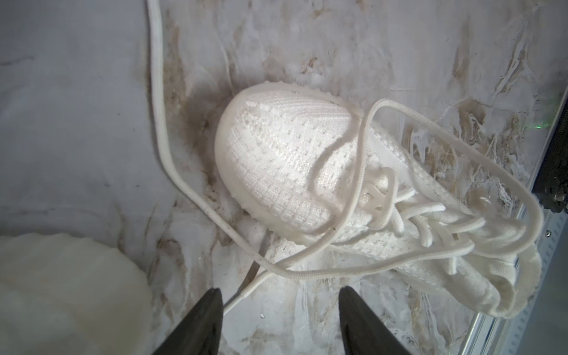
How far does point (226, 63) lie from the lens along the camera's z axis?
4.63 inches

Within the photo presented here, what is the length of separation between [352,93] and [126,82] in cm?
14.2

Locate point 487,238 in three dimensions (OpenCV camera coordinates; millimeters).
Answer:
(115, 28, 110)

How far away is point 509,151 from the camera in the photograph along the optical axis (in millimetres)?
238

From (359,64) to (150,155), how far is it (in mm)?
154

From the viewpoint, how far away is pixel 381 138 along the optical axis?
118 millimetres

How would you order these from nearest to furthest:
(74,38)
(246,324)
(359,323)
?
1. (359,323)
2. (74,38)
3. (246,324)

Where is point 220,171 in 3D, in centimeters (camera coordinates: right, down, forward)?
(-3.0, -0.6, 10.1)

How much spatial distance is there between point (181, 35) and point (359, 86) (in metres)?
0.12

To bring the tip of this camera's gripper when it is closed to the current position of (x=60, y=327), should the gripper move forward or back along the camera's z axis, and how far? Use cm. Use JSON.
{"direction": "back", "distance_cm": 3.0}

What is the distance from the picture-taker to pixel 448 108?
19.2 cm

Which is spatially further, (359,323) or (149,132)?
(149,132)

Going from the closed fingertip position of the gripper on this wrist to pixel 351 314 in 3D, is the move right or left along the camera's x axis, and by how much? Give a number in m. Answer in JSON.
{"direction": "right", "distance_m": 0.028}

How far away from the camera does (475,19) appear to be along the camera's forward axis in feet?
0.64

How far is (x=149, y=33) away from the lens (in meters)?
0.10

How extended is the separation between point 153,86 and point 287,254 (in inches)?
4.93

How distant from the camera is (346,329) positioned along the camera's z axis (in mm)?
85

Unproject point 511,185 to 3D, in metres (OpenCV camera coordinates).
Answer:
(0.281, 0.001, 0.242)

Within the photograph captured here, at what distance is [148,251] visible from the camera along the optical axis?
0.11 metres

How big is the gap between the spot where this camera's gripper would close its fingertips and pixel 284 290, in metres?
0.05

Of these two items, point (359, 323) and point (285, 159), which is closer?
point (359, 323)

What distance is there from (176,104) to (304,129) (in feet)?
0.23

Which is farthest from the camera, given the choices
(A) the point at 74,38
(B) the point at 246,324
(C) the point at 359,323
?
(B) the point at 246,324

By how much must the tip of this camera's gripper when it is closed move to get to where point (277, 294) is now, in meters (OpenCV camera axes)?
(-0.002, 0.023, 0.047)

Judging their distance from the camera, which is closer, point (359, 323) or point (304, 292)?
point (359, 323)

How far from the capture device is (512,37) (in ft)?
0.72
